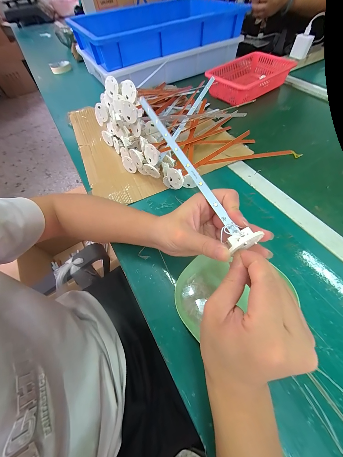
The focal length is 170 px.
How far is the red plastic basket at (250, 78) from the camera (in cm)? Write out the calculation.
Opposite edges: (210, 94), (294, 60)
Actual span ≈ 29.3 cm
Apparent span = √((294 − 210)² + (94 − 60)²) = 91 px
Depth = focal length × actual span / apparent span = 170 × 29.3 / 91 = 54.7 cm
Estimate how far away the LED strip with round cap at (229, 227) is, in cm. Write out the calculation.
Opposite edges: (139, 99), (262, 238)
Actual span ≈ 23.6 cm
Apparent span = √((262 − 139)² + (238 − 99)²) = 186 px
Depth = focal length × actual span / apparent span = 170 × 23.6 / 186 = 21.6 cm
